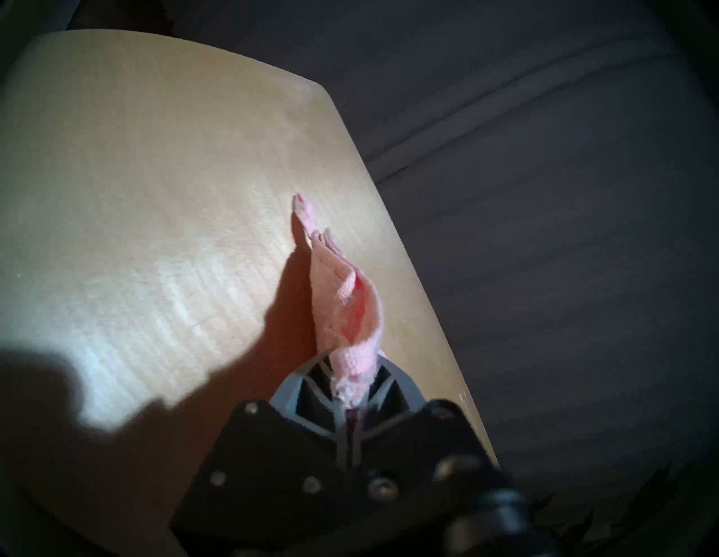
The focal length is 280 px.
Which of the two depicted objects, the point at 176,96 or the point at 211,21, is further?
the point at 211,21

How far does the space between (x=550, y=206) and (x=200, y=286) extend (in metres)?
0.913

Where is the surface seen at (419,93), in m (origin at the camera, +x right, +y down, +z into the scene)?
(0.194, -0.548, 0.760)

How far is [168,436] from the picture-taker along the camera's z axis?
9.9cm

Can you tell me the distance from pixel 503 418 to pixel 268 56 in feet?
5.434

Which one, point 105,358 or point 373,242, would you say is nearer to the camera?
point 105,358

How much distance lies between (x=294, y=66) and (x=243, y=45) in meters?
0.279

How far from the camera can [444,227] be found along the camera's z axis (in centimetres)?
88.6

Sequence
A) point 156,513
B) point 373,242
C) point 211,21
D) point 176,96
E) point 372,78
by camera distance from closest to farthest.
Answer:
point 156,513 → point 176,96 → point 373,242 → point 372,78 → point 211,21

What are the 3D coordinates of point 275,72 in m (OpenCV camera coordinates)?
(-0.081, -0.212, 0.257)

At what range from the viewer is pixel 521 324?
87.9 centimetres

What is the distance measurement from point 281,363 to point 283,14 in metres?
1.197

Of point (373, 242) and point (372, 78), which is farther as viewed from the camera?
point (372, 78)

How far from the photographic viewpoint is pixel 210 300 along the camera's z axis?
13.6 cm

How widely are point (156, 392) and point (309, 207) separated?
0.167 m

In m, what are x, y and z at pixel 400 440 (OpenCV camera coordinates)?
(0.011, 0.041, 0.065)

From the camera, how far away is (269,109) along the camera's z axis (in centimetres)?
22.8

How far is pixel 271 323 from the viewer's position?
0.163m

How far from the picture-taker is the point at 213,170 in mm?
160

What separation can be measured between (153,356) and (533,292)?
982 millimetres

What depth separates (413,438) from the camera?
65mm

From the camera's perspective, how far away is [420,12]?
663 millimetres

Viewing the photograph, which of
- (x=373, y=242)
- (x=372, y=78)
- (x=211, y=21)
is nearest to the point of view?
(x=373, y=242)
